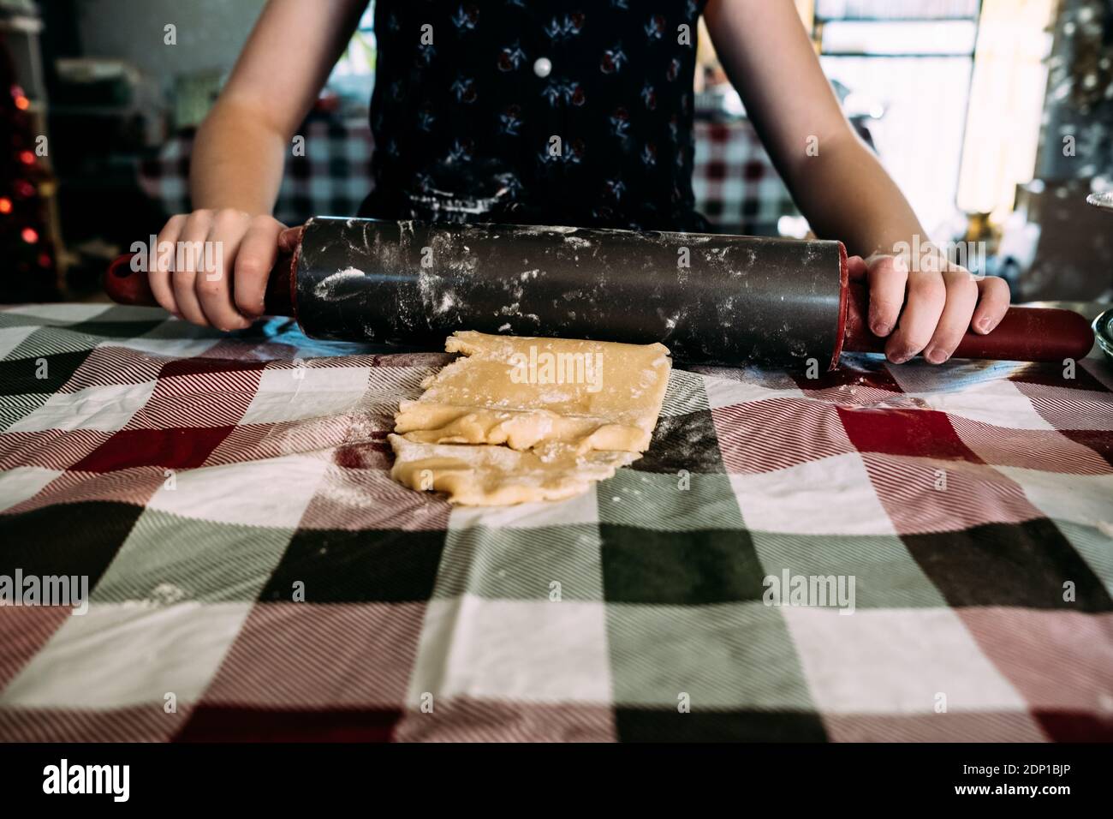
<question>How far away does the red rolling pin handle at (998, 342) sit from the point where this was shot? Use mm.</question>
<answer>Approx. 488 mm</answer>
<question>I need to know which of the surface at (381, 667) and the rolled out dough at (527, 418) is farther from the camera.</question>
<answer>The rolled out dough at (527, 418)</answer>
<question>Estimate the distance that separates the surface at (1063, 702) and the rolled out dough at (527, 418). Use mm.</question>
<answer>Approx. 212 mm</answer>
